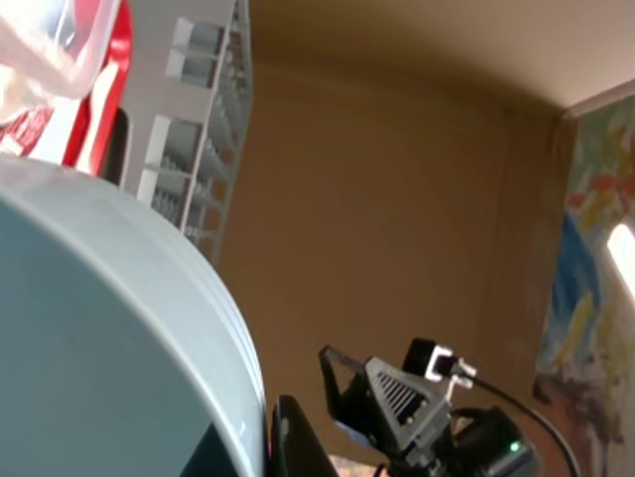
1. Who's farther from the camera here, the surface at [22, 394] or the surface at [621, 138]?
That would be the surface at [621, 138].
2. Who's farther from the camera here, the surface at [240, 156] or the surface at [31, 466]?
That would be the surface at [240, 156].
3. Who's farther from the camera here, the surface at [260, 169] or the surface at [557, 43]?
That would be the surface at [260, 169].
